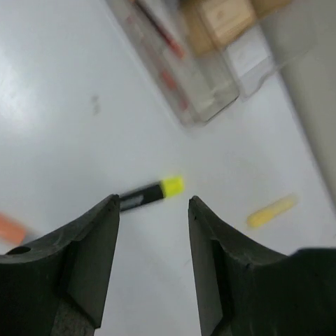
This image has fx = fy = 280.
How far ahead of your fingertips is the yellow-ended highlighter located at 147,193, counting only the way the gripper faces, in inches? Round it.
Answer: 6
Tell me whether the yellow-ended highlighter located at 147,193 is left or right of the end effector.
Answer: left
